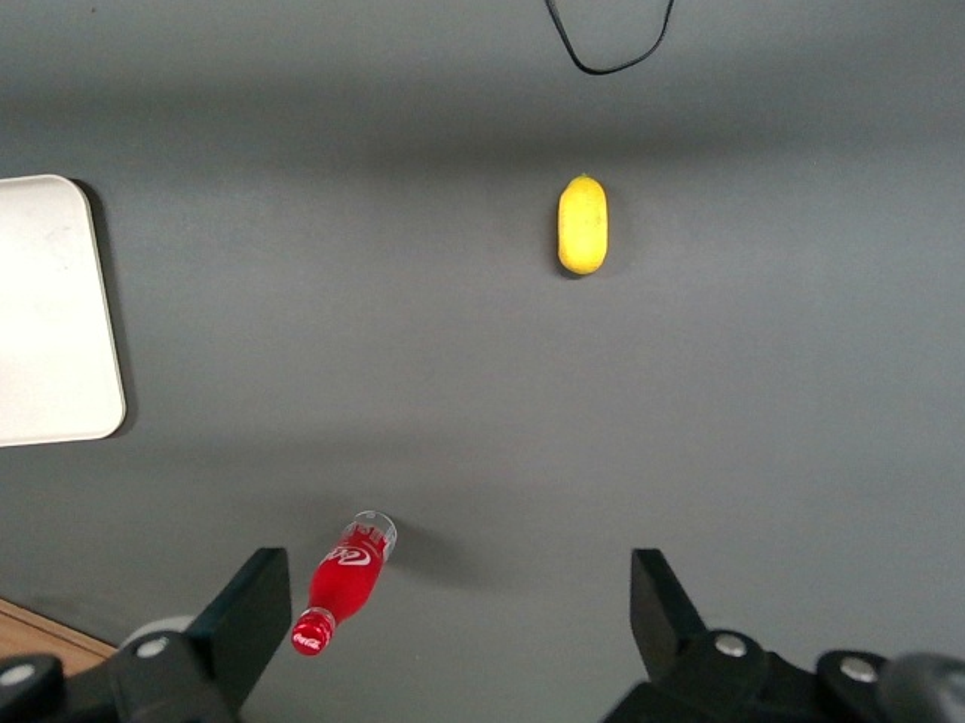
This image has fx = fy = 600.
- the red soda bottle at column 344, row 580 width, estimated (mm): 47
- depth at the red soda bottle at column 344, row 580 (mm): 486
